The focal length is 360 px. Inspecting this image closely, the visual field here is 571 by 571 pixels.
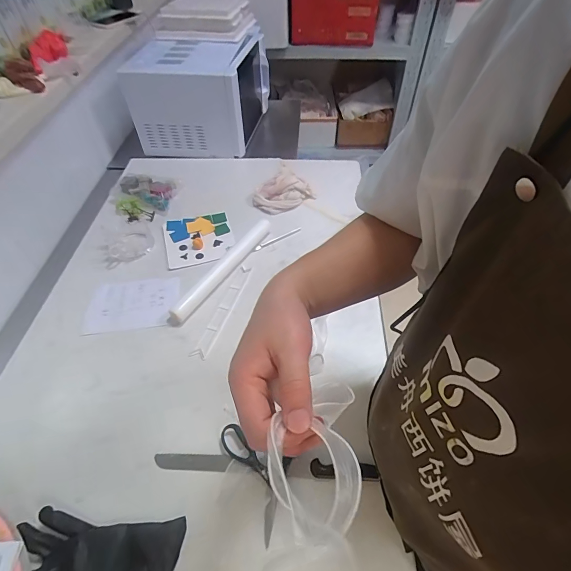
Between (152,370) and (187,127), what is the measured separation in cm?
74.8

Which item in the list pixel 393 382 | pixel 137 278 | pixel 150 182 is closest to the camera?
pixel 393 382

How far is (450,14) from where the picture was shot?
5.290 ft

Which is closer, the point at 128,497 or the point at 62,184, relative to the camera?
the point at 128,497

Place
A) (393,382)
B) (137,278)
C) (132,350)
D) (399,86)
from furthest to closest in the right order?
(399,86)
(137,278)
(132,350)
(393,382)

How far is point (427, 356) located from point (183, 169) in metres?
1.012

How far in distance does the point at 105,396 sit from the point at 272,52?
154.6 centimetres

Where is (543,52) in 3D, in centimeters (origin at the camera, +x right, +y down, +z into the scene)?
(14.6, -13.2, 20.1)

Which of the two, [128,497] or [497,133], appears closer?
[497,133]

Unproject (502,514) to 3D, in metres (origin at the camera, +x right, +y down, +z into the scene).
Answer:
(0.140, 0.148, 0.230)

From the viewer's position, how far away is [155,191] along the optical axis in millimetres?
977

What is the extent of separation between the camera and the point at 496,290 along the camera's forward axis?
23.2 centimetres

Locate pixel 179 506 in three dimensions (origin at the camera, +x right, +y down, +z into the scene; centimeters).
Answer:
(-15.5, 32.4, 52.2)

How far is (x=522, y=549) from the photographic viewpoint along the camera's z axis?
215mm

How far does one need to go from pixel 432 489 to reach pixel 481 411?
3.72 inches

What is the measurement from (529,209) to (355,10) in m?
1.727

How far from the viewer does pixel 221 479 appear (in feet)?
1.789

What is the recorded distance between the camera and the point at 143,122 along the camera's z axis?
1.057 m

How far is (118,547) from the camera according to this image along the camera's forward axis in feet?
1.587

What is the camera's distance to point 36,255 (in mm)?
1124

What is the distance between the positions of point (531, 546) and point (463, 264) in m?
0.180

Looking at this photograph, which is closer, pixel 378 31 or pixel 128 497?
pixel 128 497

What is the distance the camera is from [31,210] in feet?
3.365
